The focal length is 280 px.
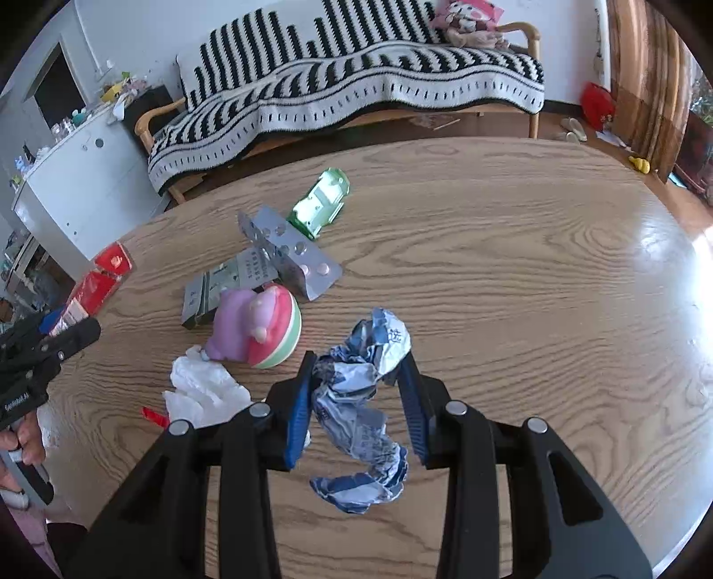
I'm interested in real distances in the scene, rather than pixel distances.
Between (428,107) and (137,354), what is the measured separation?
1004mm

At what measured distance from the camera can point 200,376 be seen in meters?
0.167

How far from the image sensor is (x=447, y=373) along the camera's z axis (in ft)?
0.528

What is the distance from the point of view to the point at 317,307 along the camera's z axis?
0.210m

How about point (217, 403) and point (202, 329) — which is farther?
point (202, 329)

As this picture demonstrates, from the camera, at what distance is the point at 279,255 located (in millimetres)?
209

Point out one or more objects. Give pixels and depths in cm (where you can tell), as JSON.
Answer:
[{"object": "crumpled blue-and-white wrapper", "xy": [361, 401], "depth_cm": 10.0}, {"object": "grey leaflet", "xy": [223, 285]}, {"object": "green toy car", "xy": [321, 200], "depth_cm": 24.9}, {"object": "silver pill strip", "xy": [290, 254], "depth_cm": 20.5}, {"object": "wooden table", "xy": [513, 249], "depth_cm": 20.0}, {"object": "white crumpled tissue", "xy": [203, 392], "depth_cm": 15.4}]

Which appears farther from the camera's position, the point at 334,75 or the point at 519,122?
the point at 519,122

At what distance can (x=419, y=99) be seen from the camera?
0.736m

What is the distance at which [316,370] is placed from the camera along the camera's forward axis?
108 mm

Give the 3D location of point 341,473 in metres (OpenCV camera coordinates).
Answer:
(-0.010, 0.108, 0.139)

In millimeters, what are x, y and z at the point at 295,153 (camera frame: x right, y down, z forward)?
(-347, -777, 1357)

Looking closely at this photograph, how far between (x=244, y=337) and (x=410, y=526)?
0.525 feet

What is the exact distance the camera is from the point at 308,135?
0.845 m

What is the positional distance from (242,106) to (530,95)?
1059 mm

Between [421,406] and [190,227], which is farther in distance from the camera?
[190,227]

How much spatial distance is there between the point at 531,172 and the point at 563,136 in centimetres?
142.8

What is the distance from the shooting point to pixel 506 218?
0.723 ft
